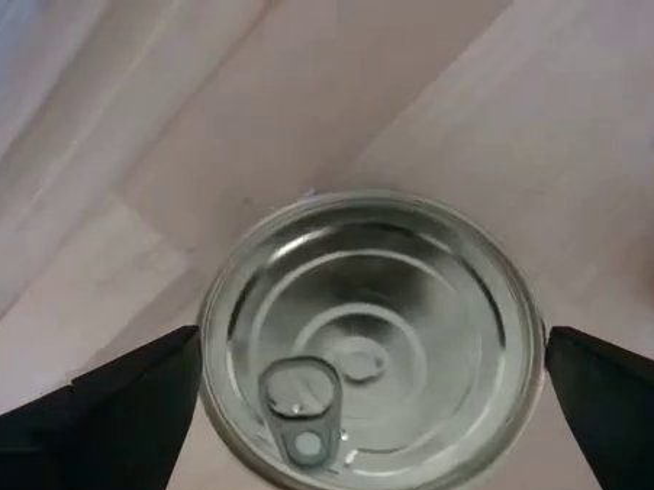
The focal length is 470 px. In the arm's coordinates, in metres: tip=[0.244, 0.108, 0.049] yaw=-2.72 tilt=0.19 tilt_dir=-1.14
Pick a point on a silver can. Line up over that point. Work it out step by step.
Silver can: at (371, 348)
Spot straight below the gripper: (359, 315)
Gap right in the picture ≈ 0.004 m
Gap up in the picture ≈ -0.009 m
Picture right, in the arm's axes = (cos(yaw), sin(yaw)) = (cos(-2.72), sin(-2.72)) = (-0.912, -0.409)
Picture up, in the arm's axes = (-sin(yaw), cos(yaw)) = (0.409, -0.912)
Move = gap right * picture right + gap up * picture up = 0.004 * (-0.912, -0.409) + (-0.009) * (0.409, -0.912) = (-0.007, 0.007) m
Goal = tip + move = (0.244, 0.108) + (-0.007, 0.007) = (0.237, 0.115) m
Distance to move = sqrt((-0.007)^2 + 0.007^2) = 0.010 m
Already lined up (within 0.02 m)? 0.010 < 0.02, so yes
